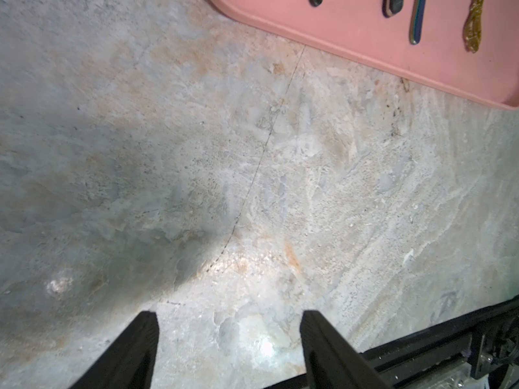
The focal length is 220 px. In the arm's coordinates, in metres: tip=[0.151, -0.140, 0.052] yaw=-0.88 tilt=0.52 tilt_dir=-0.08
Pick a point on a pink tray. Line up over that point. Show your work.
Pink tray: at (346, 27)
Where the gripper would land: (203, 275)
Offset right in the image: about 0.104 m
Offset up in the image: about 0.154 m
Image right, in the arm's axes = (cos(yaw), sin(yaw)) = (cos(-0.88), sin(-0.88)) = (0.637, -0.771)
Image up, in the arm's axes = (-sin(yaw), cos(yaw)) = (0.771, 0.637)
Move = offset right * image right + offset up * image up = 0.104 * (0.637, -0.771) + 0.154 * (0.771, 0.637) = (0.185, 0.018) m
Goal = tip + move = (0.151, -0.140) + (0.185, 0.018) = (0.336, -0.122) m
Distance to move = sqrt(0.185^2 + 0.018^2) = 0.186 m
Lined up before moving (within 0.02 m)? 0.186 >= 0.02, so no
